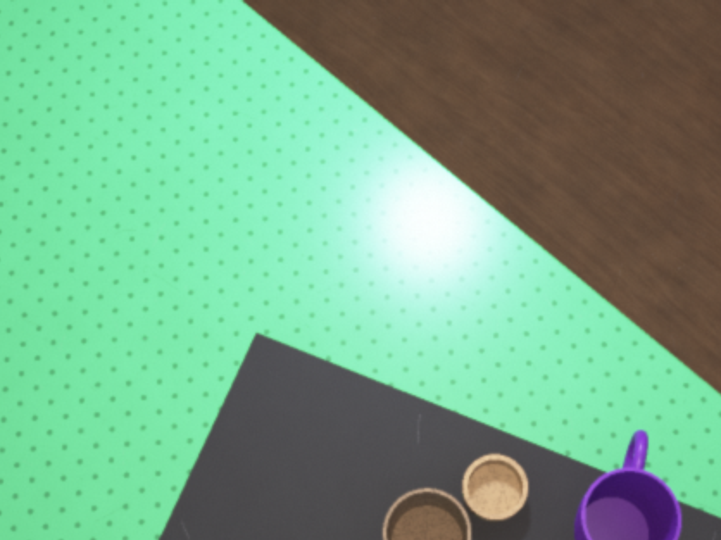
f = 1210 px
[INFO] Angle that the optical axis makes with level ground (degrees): 70
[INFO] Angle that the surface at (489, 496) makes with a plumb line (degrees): 90
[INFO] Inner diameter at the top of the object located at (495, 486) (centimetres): 4
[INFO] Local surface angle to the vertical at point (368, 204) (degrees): 90
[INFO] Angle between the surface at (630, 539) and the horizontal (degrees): 0
